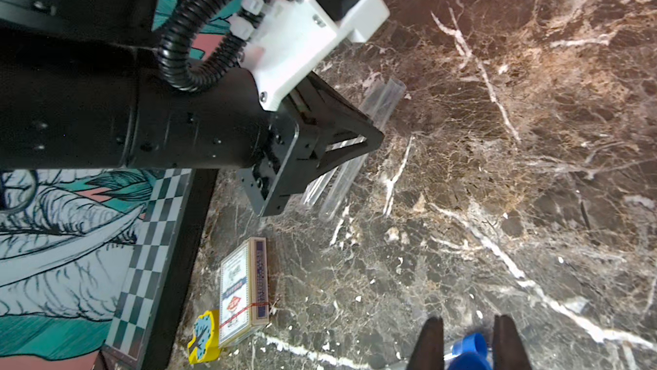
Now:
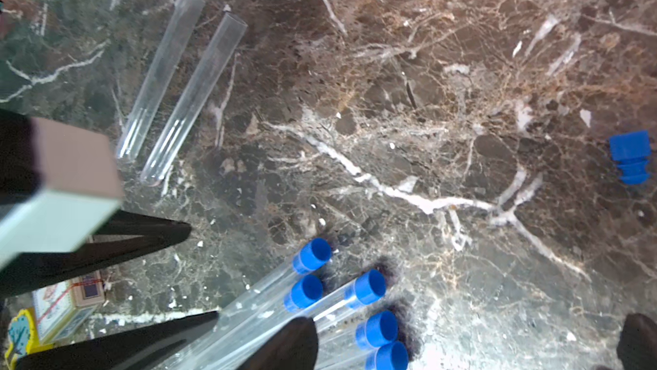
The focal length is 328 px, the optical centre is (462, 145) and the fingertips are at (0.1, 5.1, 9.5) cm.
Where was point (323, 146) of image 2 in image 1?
[487, 241]
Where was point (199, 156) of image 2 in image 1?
[368, 219]
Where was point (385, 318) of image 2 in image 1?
out of view
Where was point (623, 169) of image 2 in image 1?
out of view
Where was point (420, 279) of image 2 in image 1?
out of view
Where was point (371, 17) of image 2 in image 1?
[546, 131]
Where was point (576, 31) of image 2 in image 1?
out of view
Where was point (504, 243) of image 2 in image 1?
out of view
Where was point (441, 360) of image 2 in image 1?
out of view
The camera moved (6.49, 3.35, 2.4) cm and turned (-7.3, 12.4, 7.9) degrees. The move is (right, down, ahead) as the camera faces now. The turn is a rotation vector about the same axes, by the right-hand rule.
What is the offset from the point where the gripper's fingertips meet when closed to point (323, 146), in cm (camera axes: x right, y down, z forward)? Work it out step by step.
In image 1: (487, 241)
Lens distortion: small
With the camera's turn undone = (487, 241) rotated by (7.3, -12.4, -7.9) degrees = (426, 198)
Disparity in x = 426 - 323 = 103 px
Pixels from centre = 426 - 462 = -36 px
Depth = (focal length * move right - pixels from centre * move ahead) / disparity = (328 * 6.49 - (-36) * 2.4) / 103 = (2128.72 - (-86.4)) / 103 = 2215.12 / 103 = 21.5 cm
Right of the camera = (x - centre x) * depth / focal length = (323 - 462) * 21.5 / 328 = -9.1 cm
Down from the camera = (y - centre y) * depth / focal length = (146 - 145) * 21.5 / 328 = 0.1 cm
From the fingertips = (right, down, depth) - fingertips = (-9.1, 0.1, 21.5) - (0.1, 5.1, 9.5) = (-9.2, -5.0, 12.0) cm
Would closing now pinch that exact spot? no
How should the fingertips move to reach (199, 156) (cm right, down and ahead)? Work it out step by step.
In image 1: (368, 219)
Lens distortion: small
With the camera's turn undone = (368, 219) rotated by (7.3, -12.4, -7.9) degrees = (298, 199)
Disparity in x = 298 - 199 = 99 px
Pixels from centre = 298 - 462 = -164 px
Depth = (focal length * move right - pixels from centre * move ahead) / disparity = (328 * 6.49 - (-164) * 2.4) / 99 = (2128.72 - (-393.6)) / 99 = 2522.32 / 99 = 25.5 cm
Right of the camera = (x - centre x) * depth / focal length = (199 - 462) * 25.5 / 328 = -20.4 cm
Down from the camera = (y - centre y) * depth / focal length = (156 - 145) * 25.5 / 328 = 0.9 cm
From the fingertips = (right, down, depth) - fingertips = (-20.4, 0.9, 25.5) - (0.1, 5.1, 9.5) = (-20.5, -4.2, 16.0) cm
Would closing now pinch that exact spot? no
